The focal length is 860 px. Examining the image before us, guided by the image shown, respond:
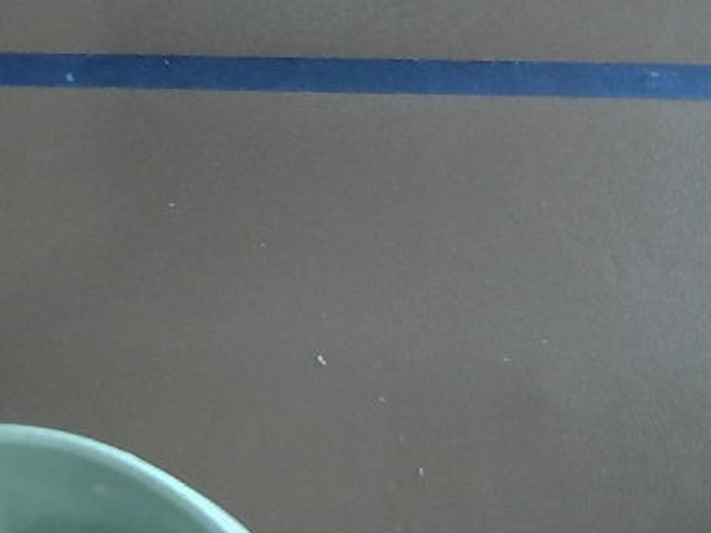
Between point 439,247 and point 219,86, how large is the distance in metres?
0.078

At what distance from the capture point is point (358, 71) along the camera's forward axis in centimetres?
24.9

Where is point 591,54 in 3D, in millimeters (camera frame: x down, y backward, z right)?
(-60, -252, 66)

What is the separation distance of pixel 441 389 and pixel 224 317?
63mm

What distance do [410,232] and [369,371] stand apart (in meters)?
0.040

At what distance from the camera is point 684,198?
0.245 metres

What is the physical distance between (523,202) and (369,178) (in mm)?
43

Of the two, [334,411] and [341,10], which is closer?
[334,411]

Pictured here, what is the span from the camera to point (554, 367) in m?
0.235

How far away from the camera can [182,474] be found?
0.226 metres

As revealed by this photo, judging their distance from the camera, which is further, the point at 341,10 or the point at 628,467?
the point at 341,10

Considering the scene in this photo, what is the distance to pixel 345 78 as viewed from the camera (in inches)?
9.78

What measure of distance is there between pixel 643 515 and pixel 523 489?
32 mm

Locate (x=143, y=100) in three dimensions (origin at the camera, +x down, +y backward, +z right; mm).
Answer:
(-47, -245, -61)

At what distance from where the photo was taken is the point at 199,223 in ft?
0.785

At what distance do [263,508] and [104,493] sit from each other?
47 millimetres

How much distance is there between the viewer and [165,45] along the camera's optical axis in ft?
0.815

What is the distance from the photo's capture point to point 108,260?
236 millimetres

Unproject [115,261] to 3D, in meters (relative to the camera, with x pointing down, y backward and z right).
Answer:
(-0.001, -0.236, -0.067)

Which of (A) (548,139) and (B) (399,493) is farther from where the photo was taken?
(A) (548,139)

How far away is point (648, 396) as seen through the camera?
9.24 inches
